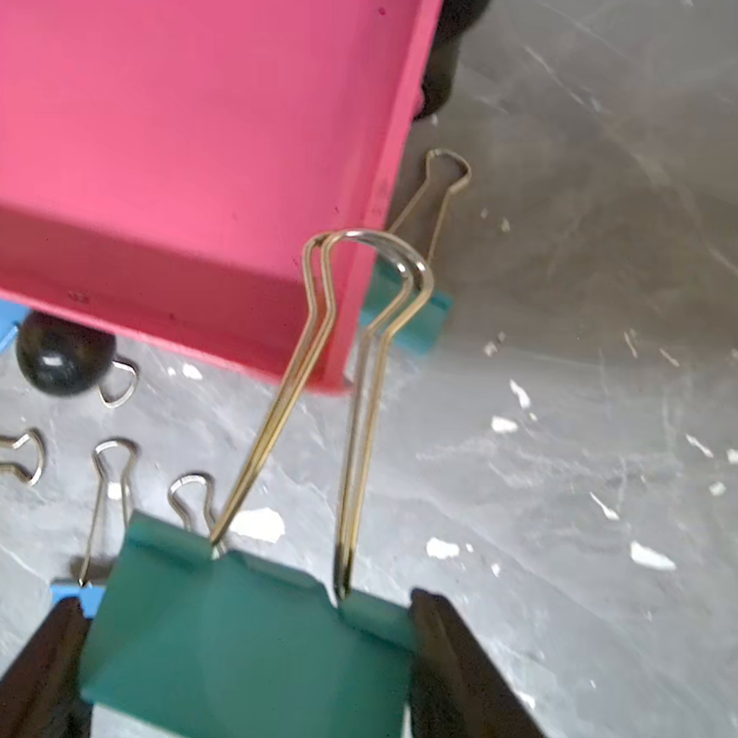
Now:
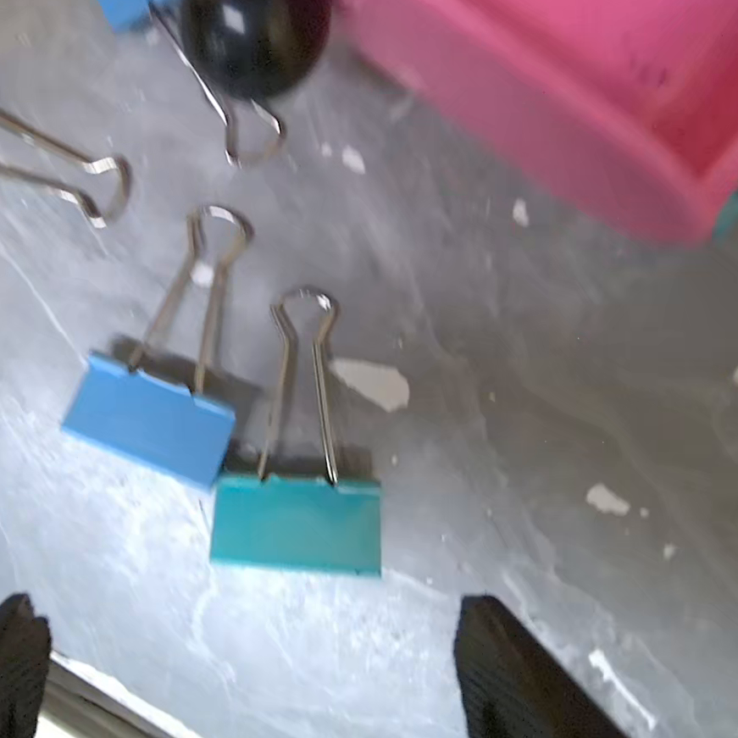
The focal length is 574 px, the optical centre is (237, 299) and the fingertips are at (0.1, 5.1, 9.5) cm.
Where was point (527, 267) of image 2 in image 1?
[330, 403]
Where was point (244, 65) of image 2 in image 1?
[69, 380]
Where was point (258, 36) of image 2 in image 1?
[71, 361]
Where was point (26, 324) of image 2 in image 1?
[3, 574]
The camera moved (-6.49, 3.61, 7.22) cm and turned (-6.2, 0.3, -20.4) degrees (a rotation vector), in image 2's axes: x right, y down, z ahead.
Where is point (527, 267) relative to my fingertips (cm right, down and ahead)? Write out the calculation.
Same point in image 1: (330, 403)
Lens distortion: small
With the camera's turn undone = (330, 403) rotated by (6.2, -0.3, 20.4) degrees = (295, 366)
Disparity in x = 295 - 527 = -232 px
Pixels from centre = 295 - 237 = 58 px
Depth = (focal length × move right - pixels from centre × move ahead) / disparity = (574 × (-6.49) - 58 × 7.22) / (-232) = (-3725.26 - 418.76) / (-232) = -4144.02 / (-232) = 17.9 cm
Right of the camera = (x - centre x) × depth / focal length = (527 - 237) × 17.9 / 574 = 9.0 cm
Down from the camera = (y - centre y) × depth / focal length = (267 - 299) × 17.9 / 574 = -1.0 cm
From the fingertips = (right, down, depth) - fingertips = (9.0, -1.0, 17.9) - (0.1, 5.1, 9.5) = (8.9, -6.1, 8.4) cm
If I closed now, would that point be between the fingertips? no
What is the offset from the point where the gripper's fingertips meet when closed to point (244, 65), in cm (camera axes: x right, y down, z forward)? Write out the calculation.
Same point in image 1: (69, 380)
Lens distortion: small, but non-square pixels can throw off triangulation
Depth ≈ 11.4 cm
Right of the camera ≈ 0.1 cm
Down from the camera ≈ -4.3 cm
From the fingertips = (right, down, depth) - fingertips = (0.1, -4.3, 11.4) - (0.1, 5.1, 9.5) = (0.0, -9.4, 1.9) cm
If I closed now, would that point be between the fingertips? no
